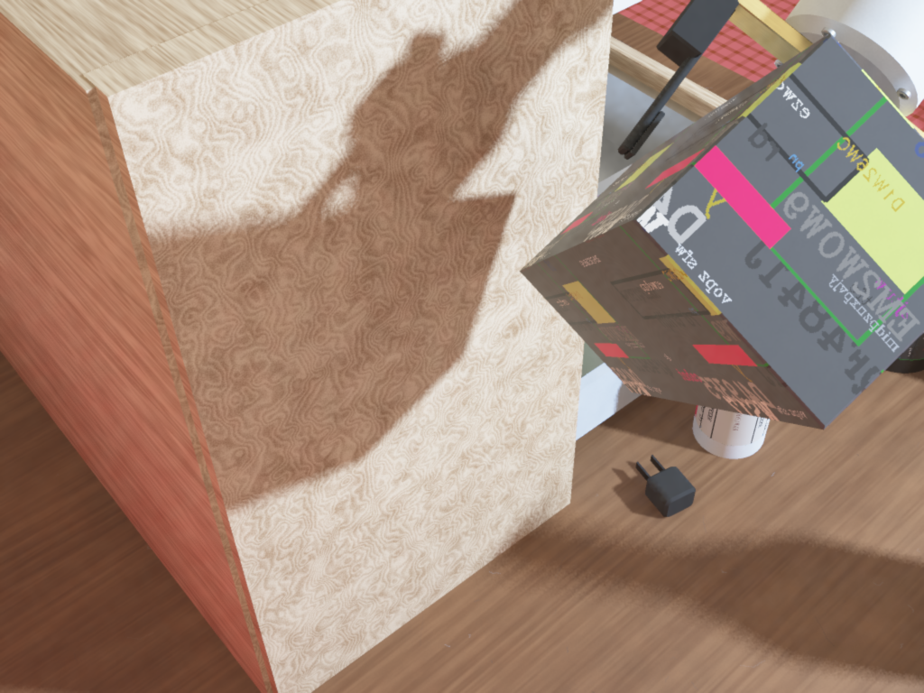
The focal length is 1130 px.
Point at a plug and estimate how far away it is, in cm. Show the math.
Pixel: (668, 488)
Endpoints: (648, 496), (678, 471)
Size in the image = √((678 − 648)² + (496 − 471)²) = 39 px
True size ≈ 2.8 cm
Depth = focal length × true size / size in the image = 1130 × 2.8 / 39 = 81.1 cm
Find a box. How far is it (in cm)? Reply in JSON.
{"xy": [756, 250], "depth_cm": 29.9}
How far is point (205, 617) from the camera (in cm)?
72.9
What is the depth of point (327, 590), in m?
0.64
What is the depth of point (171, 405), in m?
0.50
